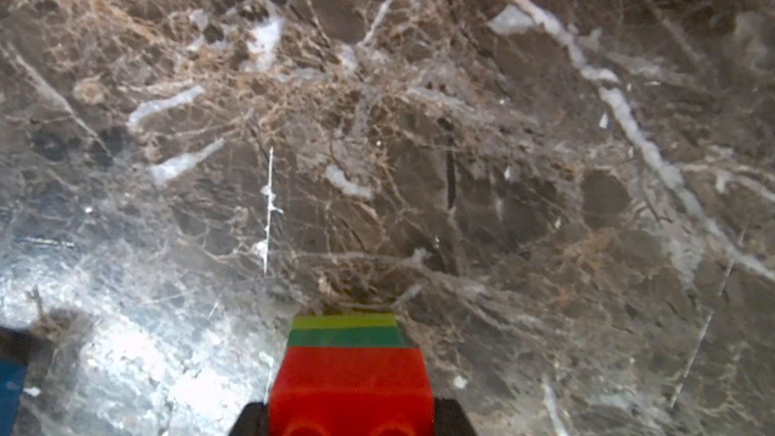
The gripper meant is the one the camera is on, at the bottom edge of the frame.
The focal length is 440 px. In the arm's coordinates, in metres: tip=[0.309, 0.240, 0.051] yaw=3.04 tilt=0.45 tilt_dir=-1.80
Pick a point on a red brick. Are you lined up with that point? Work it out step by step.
Red brick: pixel (351, 435)
Going straight down, the gripper lands at: (355, 425)
Offset right in the picture ≈ -0.002 m
Offset up in the picture ≈ 0.005 m (as if seen from straight overhead; perspective puts the point's pixel below the landing spot)
Picture right, in the arm's axes = (cos(yaw), sin(yaw)) = (cos(3.04), sin(3.04)) = (-0.995, 0.101)
Picture up, in the arm's axes = (-sin(yaw), cos(yaw)) = (-0.101, -0.995)
Move = offset right × picture right + offset up × picture up = -0.002 × (-0.995, 0.101) + 0.005 × (-0.101, -0.995) = (0.001, -0.005) m
New position = tip + move = (0.309, 0.240) + (0.001, -0.005) = (0.310, 0.235) m
Distance to move = √(0.001² + (-0.005)²) = 0.005 m
Lined up (within 0.02 m)? 0.005 < 0.02, so yes
